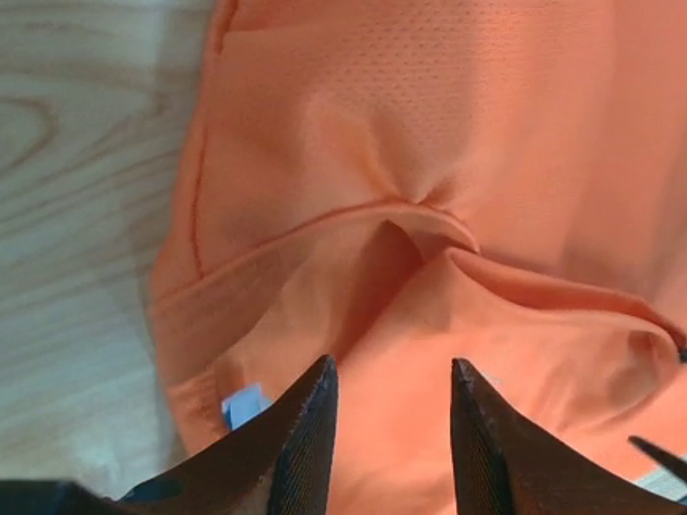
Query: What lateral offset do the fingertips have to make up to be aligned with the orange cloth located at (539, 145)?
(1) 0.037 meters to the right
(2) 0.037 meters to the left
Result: 1
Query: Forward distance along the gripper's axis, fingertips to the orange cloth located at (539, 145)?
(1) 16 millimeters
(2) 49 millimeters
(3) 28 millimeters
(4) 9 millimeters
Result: 2
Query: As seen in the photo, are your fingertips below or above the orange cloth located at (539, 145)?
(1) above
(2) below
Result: 2
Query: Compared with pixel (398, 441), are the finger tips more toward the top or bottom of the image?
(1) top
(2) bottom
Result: 1
